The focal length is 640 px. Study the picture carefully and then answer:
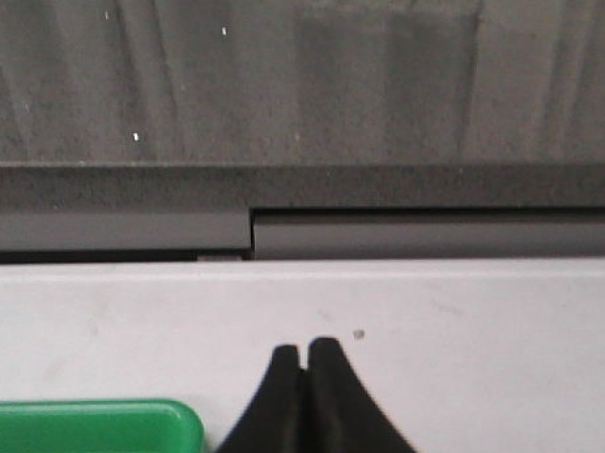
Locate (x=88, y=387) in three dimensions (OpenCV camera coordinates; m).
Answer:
(-0.147, 0.110, 0.444)

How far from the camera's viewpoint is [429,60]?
0.708 meters

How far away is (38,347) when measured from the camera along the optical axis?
47.7cm

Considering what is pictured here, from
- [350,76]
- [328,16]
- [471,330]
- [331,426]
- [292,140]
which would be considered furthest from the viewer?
[328,16]

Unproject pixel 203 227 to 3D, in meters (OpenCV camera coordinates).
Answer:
(-0.086, 0.001, 0.554)

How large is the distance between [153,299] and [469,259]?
10.85 inches

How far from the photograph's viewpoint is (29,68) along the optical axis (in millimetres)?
691

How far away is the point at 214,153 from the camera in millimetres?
522

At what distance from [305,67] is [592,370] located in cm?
41.2

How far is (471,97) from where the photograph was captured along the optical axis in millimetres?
619

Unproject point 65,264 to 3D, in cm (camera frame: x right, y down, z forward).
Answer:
(-20.6, 3.3, 56.3)

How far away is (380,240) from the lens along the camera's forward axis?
0.565 meters

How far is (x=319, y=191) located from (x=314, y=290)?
0.083 m

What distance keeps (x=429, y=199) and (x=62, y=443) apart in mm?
318

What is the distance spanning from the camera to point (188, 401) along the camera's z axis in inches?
17.03

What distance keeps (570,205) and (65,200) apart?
408mm

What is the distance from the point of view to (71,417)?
0.392 metres

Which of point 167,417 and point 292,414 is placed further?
point 167,417

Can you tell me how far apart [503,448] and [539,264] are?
0.205 m

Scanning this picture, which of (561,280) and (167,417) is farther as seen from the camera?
(561,280)

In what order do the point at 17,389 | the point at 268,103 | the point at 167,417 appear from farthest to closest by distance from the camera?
the point at 268,103 > the point at 17,389 > the point at 167,417

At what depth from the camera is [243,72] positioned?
681mm

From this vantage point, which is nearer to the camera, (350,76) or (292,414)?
(292,414)
